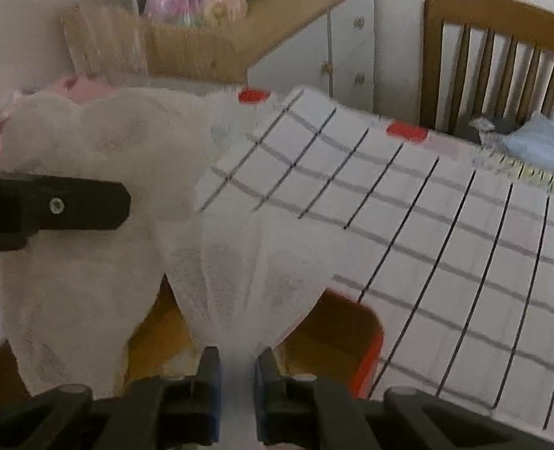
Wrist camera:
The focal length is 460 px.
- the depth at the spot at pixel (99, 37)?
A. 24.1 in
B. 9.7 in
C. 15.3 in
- A.
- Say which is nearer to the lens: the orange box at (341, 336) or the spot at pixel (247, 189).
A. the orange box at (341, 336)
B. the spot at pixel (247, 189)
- A.
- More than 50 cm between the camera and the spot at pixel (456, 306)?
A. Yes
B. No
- B.
